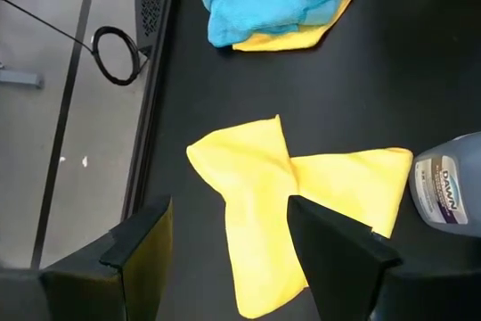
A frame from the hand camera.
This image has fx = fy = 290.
The spread yellow towel @ 274,205 is located 257 millimetres from the end effector's fingertips.
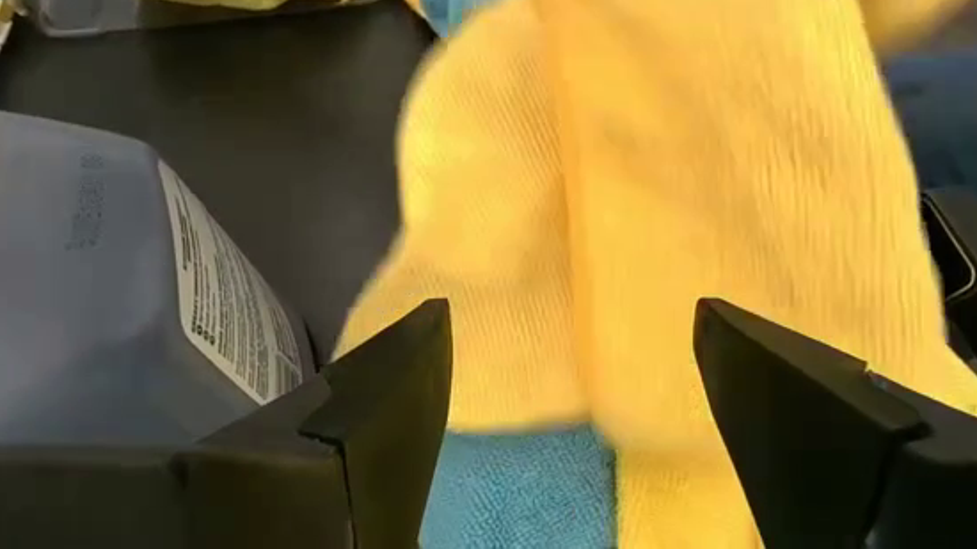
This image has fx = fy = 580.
The teal towel @ 521,496 is located 91 millimetres from the end effector's fingertips.
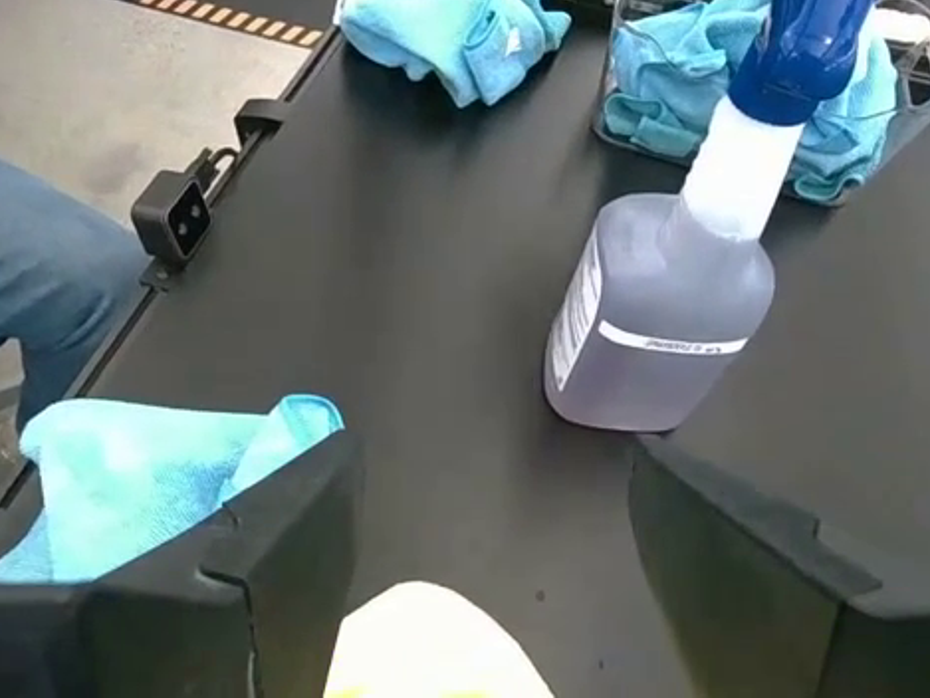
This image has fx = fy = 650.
The yellow towel @ 429,649 is located 156 millimetres from the end effector's fingertips.
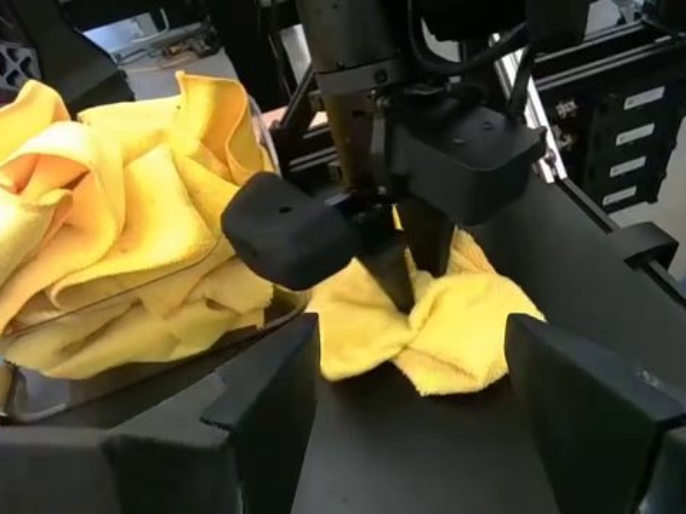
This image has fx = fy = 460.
The towel @ 449,343 is located 155 millimetres from the end effector's fingertips.
